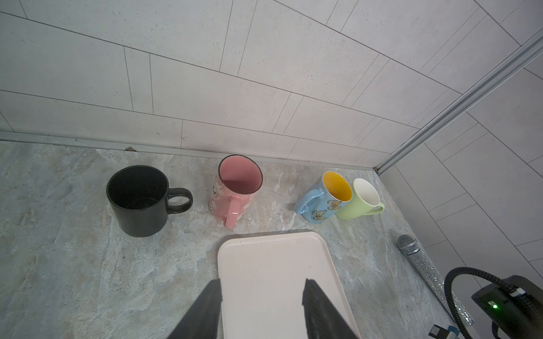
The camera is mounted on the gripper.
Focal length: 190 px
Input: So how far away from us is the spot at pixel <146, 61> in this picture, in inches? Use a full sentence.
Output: The spot at pixel <146, 61> appears at a camera distance of 13.4 inches.
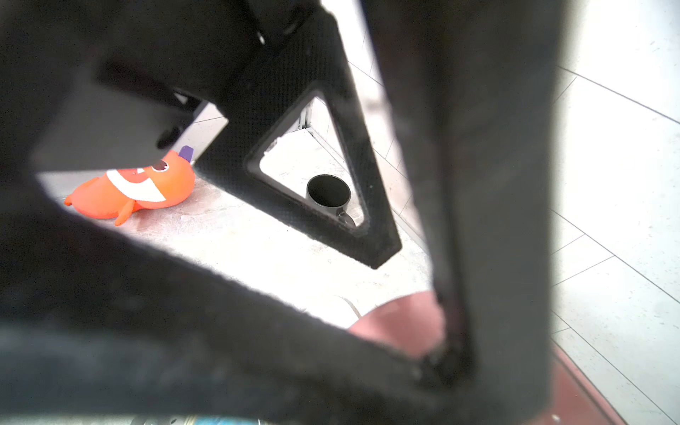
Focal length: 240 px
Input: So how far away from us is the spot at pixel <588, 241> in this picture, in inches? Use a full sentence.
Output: The spot at pixel <588, 241> appears at a camera distance of 12.7 inches.
